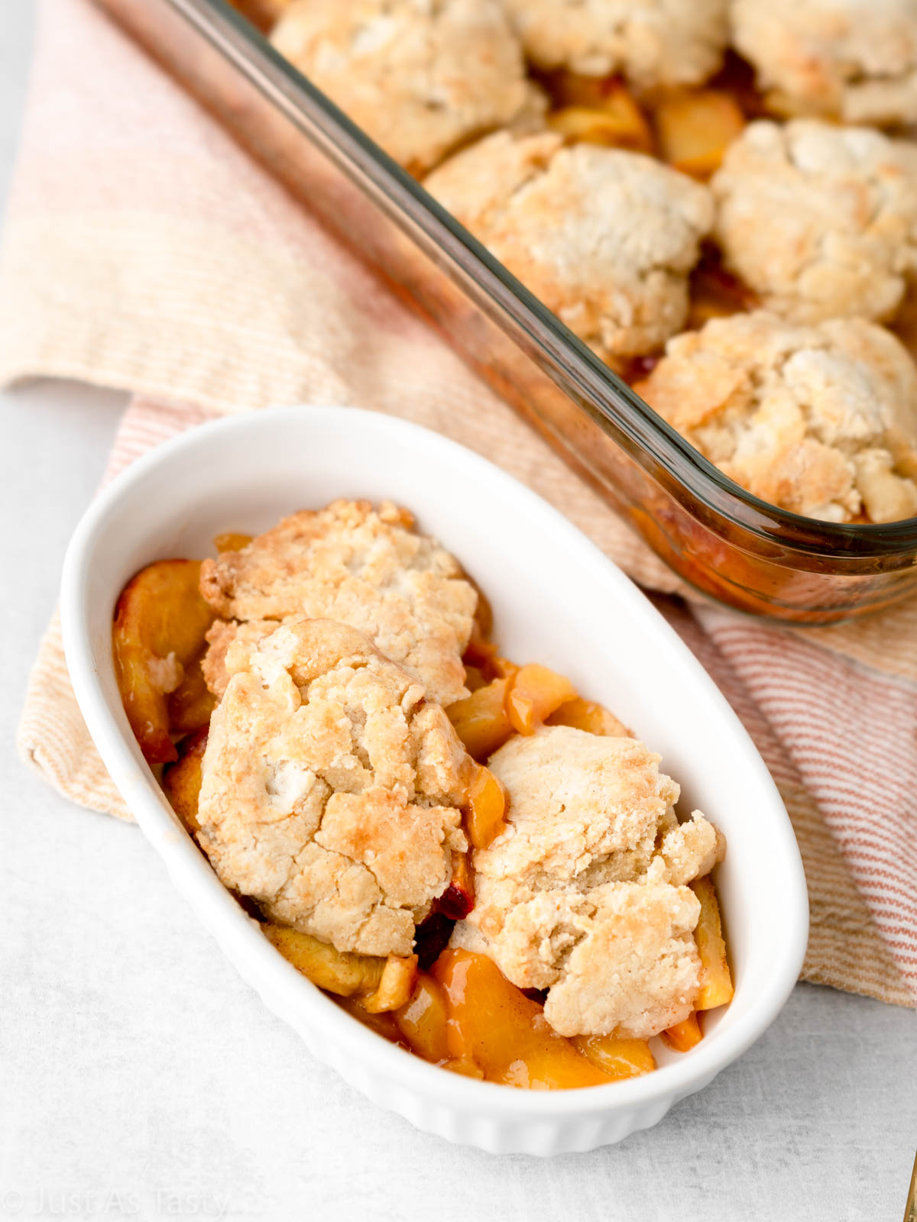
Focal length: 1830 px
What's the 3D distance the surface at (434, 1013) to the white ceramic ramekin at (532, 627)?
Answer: 4 inches
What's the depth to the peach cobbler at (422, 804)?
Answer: 13 inches
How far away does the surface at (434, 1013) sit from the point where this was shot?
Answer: 13 inches
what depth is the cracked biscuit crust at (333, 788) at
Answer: 13 inches
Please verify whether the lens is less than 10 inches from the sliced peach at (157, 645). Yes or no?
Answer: No
